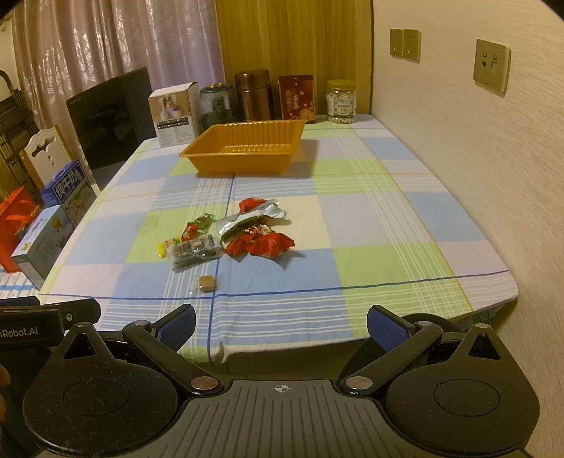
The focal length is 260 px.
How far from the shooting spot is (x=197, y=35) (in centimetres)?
118.9

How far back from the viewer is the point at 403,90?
0.597m

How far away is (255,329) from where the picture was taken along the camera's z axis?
307 mm

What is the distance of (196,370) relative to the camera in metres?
0.062

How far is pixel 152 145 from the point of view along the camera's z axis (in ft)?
2.656

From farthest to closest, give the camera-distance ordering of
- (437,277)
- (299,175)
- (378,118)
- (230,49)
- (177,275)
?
1. (378,118)
2. (230,49)
3. (299,175)
4. (177,275)
5. (437,277)

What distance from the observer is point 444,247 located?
375mm

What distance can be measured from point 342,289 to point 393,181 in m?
0.310

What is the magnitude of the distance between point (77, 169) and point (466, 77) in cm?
134.8

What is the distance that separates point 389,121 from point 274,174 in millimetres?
461

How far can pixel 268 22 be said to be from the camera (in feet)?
2.043

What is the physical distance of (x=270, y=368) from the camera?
300mm

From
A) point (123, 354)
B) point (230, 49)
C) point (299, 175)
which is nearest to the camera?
point (123, 354)

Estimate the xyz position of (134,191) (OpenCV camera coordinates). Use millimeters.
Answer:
(-375, -131, 585)

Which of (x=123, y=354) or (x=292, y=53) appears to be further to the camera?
(x=292, y=53)

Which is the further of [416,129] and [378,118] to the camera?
[378,118]

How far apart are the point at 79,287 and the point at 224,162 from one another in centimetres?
40.1

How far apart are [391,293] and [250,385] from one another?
0.310m

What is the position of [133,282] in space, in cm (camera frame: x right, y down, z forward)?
(-23.9, 6.2, 37.3)

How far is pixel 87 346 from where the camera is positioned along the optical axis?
0.213ft

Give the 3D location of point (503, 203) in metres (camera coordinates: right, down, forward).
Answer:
(0.373, -0.067, 0.325)

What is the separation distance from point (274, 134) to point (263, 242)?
1.381ft

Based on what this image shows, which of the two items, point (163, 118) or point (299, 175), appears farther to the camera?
point (163, 118)
